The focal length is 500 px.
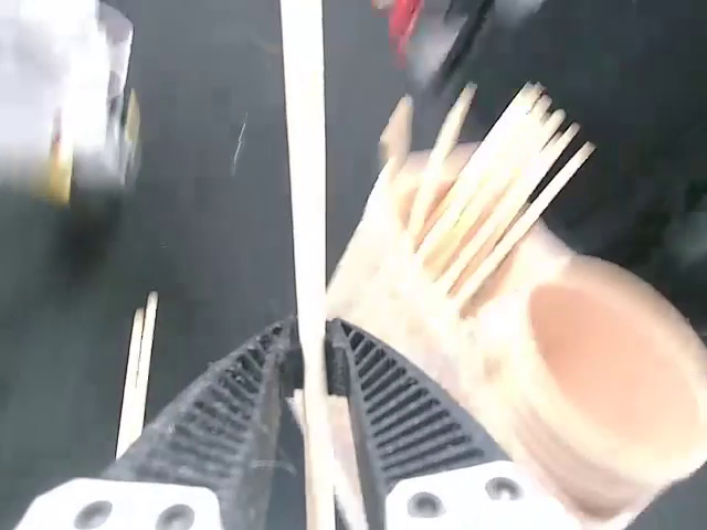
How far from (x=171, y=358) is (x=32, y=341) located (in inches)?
2.87

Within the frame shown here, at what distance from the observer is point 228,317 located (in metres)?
0.319

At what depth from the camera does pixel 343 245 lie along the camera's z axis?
38.0cm

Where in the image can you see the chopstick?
(306,199)

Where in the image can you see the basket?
[381, 277]

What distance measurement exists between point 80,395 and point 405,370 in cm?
22.7

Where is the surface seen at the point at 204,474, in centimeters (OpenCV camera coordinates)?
(-2.3, 3.5, 8.1)

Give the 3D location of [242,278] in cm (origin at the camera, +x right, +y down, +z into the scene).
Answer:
(-7.0, 1.4, 33.7)

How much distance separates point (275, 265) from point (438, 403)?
262mm

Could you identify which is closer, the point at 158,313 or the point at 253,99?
the point at 158,313

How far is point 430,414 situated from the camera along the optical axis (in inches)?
3.76

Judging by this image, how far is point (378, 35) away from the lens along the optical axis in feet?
1.818

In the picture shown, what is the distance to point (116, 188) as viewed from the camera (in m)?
0.343

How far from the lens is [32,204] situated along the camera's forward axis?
317 millimetres

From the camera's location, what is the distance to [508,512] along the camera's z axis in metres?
0.073

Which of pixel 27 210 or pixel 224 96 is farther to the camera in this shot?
pixel 224 96

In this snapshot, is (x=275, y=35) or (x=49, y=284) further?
(x=275, y=35)

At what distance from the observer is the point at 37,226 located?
0.310 meters

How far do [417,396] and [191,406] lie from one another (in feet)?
0.145
